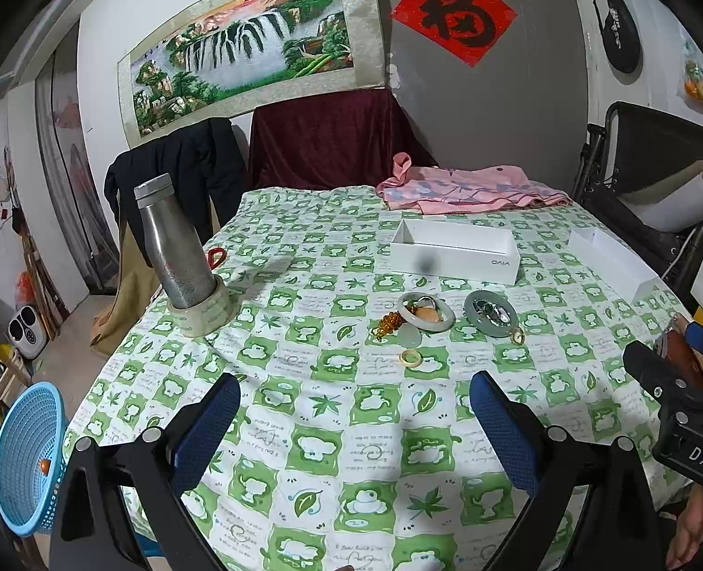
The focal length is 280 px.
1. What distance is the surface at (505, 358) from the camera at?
259 millimetres or so.
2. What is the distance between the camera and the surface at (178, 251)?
296 millimetres from the camera.
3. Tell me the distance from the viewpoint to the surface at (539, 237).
It's about 462 millimetres away.
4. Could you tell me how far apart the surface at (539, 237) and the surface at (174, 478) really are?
Close to 604 millimetres.
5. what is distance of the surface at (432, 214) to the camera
I'd say 570 millimetres.
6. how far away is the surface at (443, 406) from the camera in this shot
The camera is 226 millimetres from the surface at (443, 406).
